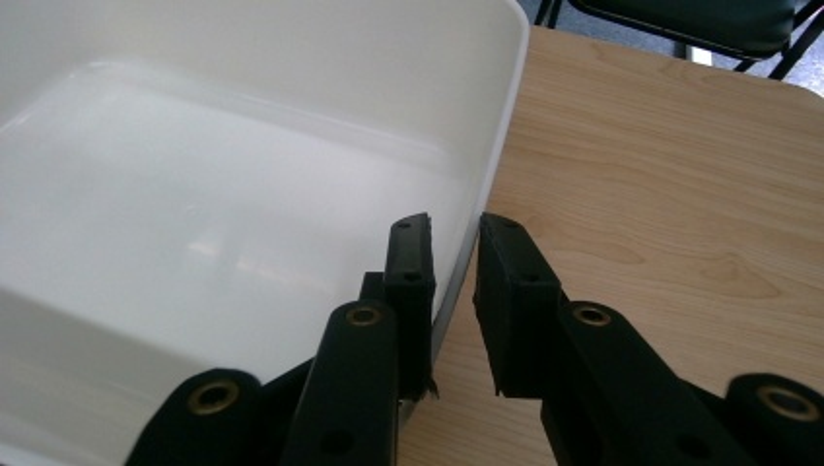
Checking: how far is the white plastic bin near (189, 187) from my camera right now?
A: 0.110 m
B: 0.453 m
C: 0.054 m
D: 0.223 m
D: 0.223 m
